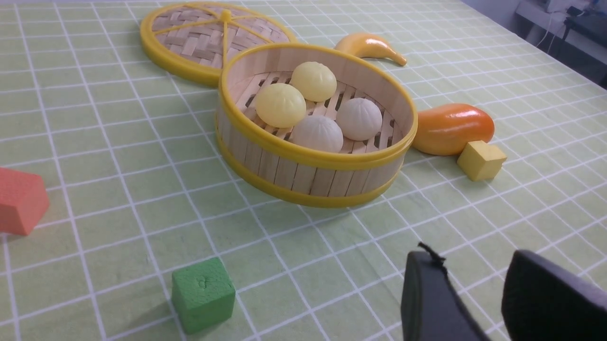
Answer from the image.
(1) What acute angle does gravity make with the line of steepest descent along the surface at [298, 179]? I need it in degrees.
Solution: Roughly 1 degree
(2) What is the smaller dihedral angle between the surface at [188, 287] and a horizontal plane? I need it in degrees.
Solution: Roughly 1 degree
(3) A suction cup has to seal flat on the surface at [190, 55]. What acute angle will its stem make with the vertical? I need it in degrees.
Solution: Roughly 10 degrees
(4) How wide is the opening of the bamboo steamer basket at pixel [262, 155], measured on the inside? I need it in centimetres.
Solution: Roughly 21 centimeters
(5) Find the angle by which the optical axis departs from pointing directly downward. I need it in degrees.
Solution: Roughly 50 degrees
